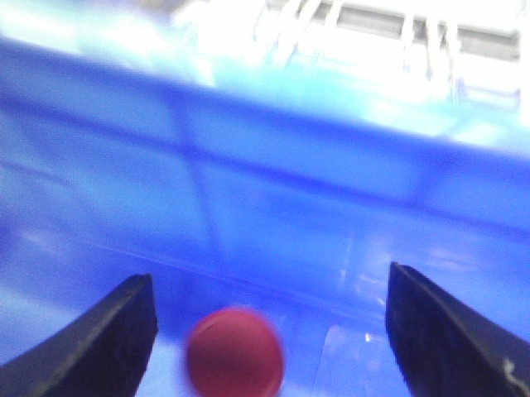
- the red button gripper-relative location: 1.4 cm left, 4.7 cm down, 2.7 cm forward
